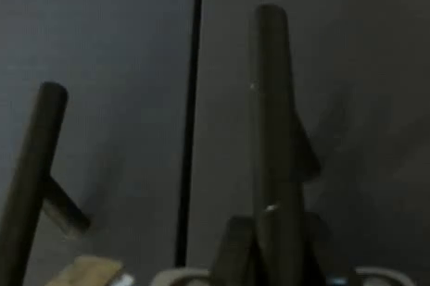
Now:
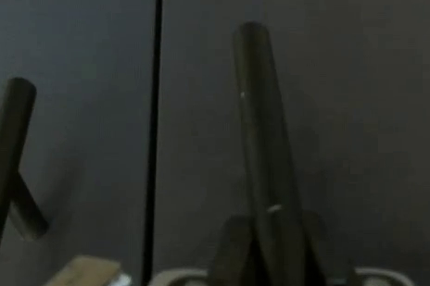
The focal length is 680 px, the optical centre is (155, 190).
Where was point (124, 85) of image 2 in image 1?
[162, 75]
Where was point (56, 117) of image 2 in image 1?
[99, 114]
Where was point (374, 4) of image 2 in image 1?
out of view
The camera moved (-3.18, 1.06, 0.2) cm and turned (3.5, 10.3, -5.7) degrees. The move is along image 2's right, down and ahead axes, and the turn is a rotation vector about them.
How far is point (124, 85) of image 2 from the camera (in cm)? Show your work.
Same point in image 1: (162, 75)
Lens distortion: small
Corrected for the turn = (162, 75) rotated by (-3.5, -10.3, 5.7) degrees = (49, 111)
Shift in x = 49 − 124 = -75 px
Pixels from centre = 49 − 155 = -106 px
Depth = (focal length × move right − pixels from centre × move ahead) / shift = (680 × (-3.18) − (-106) × 0.2) / (-75) = (-2162.4 − (-21.2)) / (-75) = -2141.2 / (-75) = 28.5 cm
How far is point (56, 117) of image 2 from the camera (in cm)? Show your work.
Same point in image 1: (99, 114)
Lens distortion: small
Corrected for the turn = (99, 114) rotated by (-3.5, -10.3, 5.7) degrees = (-20, 143)
Shift in x = -20 − 56 = -76 px
Pixels from centre = -20 − 155 = -175 px
Depth = (focal length × move right − pixels from centre × move ahead) / shift = (680 × (-3.18) − (-175) × 0.2) / (-76) = (-2162.4 − (-35)) / (-76) = -2127.4 / (-76) = 28.0 cm
